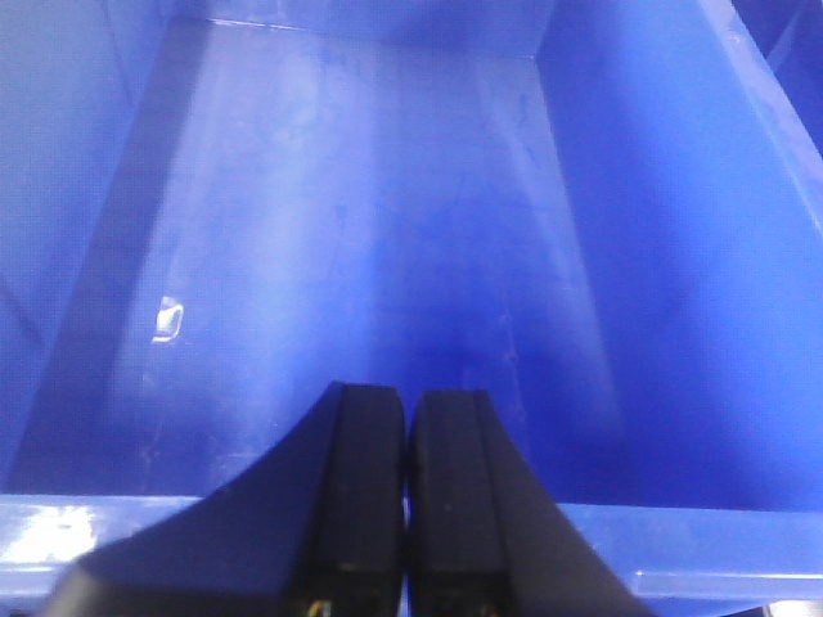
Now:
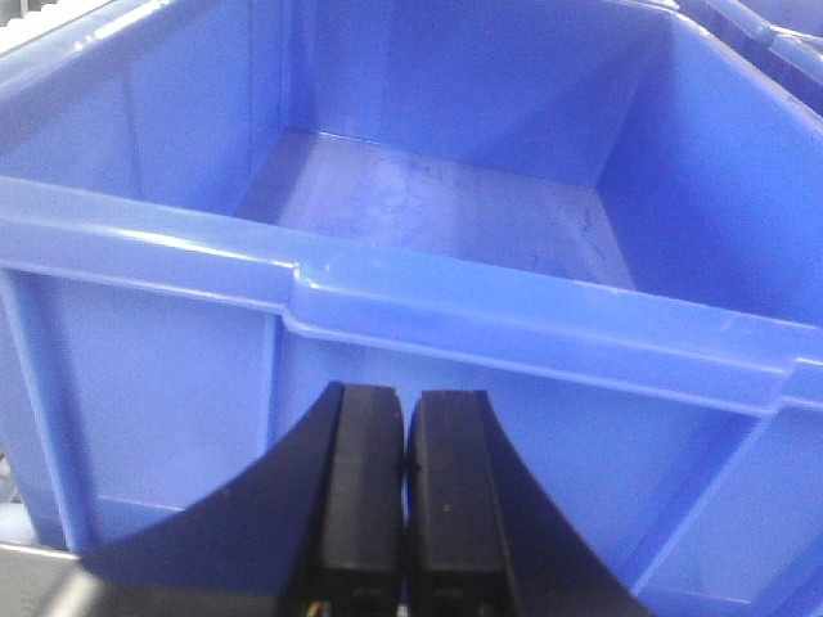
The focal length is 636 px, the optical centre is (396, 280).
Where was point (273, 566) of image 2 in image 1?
on the gripper
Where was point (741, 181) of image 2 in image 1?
[673, 120]
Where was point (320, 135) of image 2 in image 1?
[215, 24]
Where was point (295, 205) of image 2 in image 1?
[189, 140]
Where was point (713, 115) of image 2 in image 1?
[652, 18]
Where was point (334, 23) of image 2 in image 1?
out of view
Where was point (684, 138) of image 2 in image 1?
[622, 35]
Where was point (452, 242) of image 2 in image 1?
[370, 167]
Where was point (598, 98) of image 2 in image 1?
out of view
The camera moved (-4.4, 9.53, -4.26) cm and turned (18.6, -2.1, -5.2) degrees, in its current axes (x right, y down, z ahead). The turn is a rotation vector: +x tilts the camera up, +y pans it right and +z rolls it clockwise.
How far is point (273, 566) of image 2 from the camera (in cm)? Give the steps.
Match in image 1: it moves with the camera, so can't triangulate
Depth ≈ 6.3 cm
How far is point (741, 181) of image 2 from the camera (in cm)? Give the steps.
Match in image 1: (673, 120)
Lens distortion: small
With the camera's turn undone = (673, 120) rotated by (-18.6, 2.1, 5.2) degrees = (699, 355)
Shift in y = 355 - 181 = 174 px
Pixels from centre = 355 - 280 = 75 px
Depth = (focal length × move down - pixels from centre × move ahead) / shift = (636 × 9.53 - 75 × (-4.26)) / 174 = (6061.08 - (-319.5)) / 174 = 6380.58 / 174 = 36.7 cm
